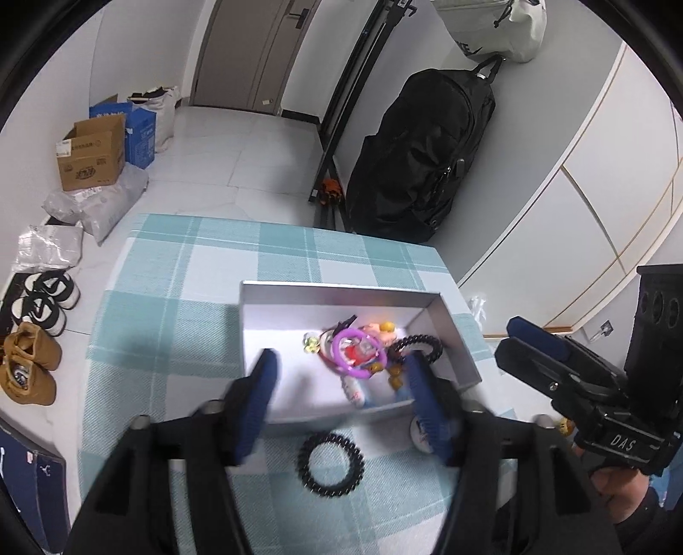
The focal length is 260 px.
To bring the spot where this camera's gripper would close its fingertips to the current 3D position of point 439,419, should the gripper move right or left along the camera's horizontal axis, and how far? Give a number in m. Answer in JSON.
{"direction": "right", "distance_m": 0.032}

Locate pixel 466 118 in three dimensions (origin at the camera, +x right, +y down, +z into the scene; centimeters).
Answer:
(21.9, -30.1, 34.9)

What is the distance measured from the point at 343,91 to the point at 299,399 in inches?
81.36

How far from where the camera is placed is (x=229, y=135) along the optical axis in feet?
4.580

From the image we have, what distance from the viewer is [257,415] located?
80mm

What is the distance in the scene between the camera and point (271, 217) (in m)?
1.007

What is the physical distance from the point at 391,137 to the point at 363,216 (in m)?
0.191

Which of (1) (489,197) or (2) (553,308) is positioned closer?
(1) (489,197)

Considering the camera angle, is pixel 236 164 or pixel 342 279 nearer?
pixel 342 279

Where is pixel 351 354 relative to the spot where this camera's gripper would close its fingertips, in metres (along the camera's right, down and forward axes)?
(0.009, 0.020, 0.094)

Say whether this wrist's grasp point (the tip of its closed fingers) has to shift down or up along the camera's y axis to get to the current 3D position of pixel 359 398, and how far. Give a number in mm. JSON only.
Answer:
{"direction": "down", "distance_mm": 53}

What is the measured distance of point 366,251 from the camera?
1.159 feet

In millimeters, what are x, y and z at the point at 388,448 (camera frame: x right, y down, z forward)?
(40, 132, 190)

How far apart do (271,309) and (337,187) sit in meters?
1.072

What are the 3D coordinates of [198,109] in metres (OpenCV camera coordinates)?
(-1.209, -1.539, 1.597)

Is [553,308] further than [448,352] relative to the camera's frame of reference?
Yes

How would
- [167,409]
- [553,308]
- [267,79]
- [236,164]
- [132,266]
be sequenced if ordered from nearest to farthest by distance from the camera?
[167,409] → [132,266] → [553,308] → [236,164] → [267,79]

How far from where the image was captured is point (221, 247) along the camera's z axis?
0.873 feet

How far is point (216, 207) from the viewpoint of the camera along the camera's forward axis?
93.2 cm

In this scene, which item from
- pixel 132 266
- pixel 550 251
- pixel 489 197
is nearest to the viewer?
pixel 132 266

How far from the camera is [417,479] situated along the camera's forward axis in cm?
17.6

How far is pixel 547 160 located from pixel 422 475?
0.486m

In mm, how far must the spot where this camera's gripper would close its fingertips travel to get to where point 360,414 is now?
43

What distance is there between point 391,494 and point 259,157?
5.090 ft

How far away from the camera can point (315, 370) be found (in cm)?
21.7

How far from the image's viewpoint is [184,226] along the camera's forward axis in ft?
0.864

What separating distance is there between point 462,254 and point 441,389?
487 millimetres
